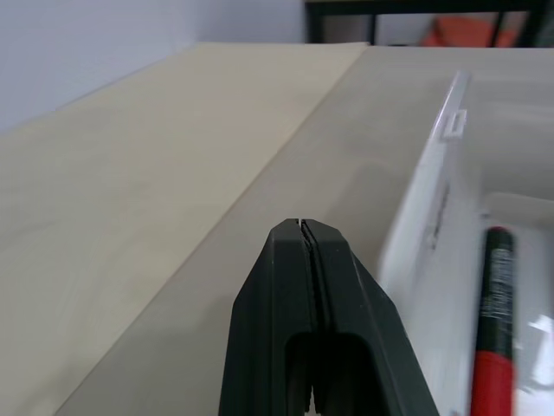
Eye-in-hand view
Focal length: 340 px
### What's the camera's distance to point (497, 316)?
It's roughly 0.164 meters from the lens.

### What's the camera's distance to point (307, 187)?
It's roughly 0.284 meters from the lens.

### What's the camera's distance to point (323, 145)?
It's roughly 0.339 meters from the lens.

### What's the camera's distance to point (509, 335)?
It's roughly 0.158 meters from the lens.

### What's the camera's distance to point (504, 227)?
It's roughly 0.210 meters from the lens.

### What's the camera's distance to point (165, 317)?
It's roughly 0.193 meters from the lens.

